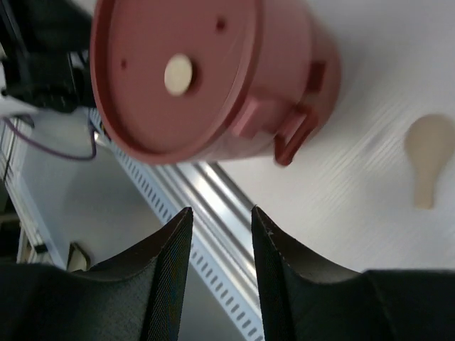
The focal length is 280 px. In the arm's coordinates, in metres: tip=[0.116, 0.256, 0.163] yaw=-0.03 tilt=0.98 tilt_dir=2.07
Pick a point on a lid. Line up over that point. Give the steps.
Lid: at (171, 60)
Where the gripper would land: (316, 184)
Gap right in the image ≈ -0.030 m
Gap up in the image ≈ 0.082 m
Image right, in the arm's axes = (cos(yaw), sin(yaw)) = (cos(-0.03), sin(-0.03)) = (1.000, -0.030)
Image up, in the arm's axes = (-sin(yaw), cos(yaw)) = (0.030, 1.000)
Move = gap right × image right + gap up × image up = -0.030 × (1.000, -0.030) + 0.082 × (0.030, 1.000) = (-0.028, 0.083) m
Target = tip + move = (0.116, 0.256) + (-0.028, 0.083) = (0.088, 0.339) m
Distance to move = √((-0.028)² + 0.083²) = 0.088 m
Lined up before moving (within 0.02 m)? 0.088 ≥ 0.02, so no
